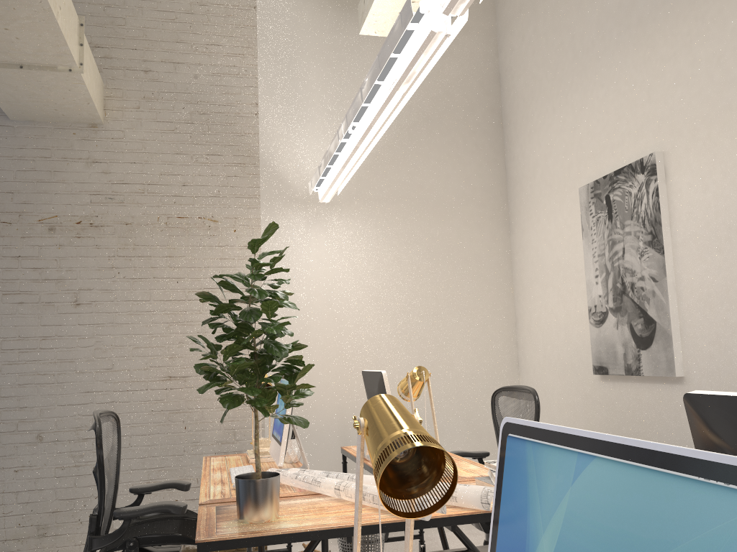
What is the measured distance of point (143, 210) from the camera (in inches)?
176

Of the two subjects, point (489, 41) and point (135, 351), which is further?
point (489, 41)

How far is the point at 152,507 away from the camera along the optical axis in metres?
2.73

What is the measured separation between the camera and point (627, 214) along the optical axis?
3599mm

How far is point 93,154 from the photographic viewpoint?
175 inches

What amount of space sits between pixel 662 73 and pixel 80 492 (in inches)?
170

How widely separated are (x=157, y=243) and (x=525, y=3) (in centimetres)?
326

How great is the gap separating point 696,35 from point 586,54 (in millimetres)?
966

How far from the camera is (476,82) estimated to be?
5.22 metres

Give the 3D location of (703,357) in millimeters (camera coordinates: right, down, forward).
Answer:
(1639, 351, 3122)

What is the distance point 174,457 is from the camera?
432 cm

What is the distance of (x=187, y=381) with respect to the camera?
440cm

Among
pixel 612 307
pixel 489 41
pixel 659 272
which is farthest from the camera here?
pixel 489 41

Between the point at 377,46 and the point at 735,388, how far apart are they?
3561 millimetres

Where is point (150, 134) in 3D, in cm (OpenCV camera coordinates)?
(-156, -108, 455)

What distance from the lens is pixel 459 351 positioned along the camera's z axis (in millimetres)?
4902

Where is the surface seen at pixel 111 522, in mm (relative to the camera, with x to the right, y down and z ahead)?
(-1262, 1160, 3129)

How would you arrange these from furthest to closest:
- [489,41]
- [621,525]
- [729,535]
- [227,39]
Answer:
[489,41] → [227,39] → [621,525] → [729,535]

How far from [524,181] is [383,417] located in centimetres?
412

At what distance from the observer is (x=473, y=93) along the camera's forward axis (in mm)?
5200

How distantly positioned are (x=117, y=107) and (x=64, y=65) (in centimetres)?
93

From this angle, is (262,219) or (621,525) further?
(262,219)

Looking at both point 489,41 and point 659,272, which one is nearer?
point 659,272
